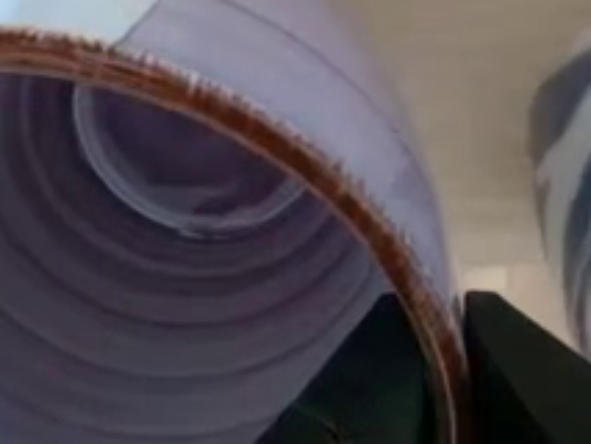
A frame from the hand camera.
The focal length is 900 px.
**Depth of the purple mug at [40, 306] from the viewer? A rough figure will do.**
6 inches or so.

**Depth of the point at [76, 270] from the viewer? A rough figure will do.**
6 inches or so.

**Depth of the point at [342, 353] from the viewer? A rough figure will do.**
3 inches or so.

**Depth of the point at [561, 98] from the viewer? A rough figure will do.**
7 inches or so.

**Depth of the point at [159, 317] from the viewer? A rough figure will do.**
6 inches or so.

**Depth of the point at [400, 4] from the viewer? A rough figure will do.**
7 inches or so.

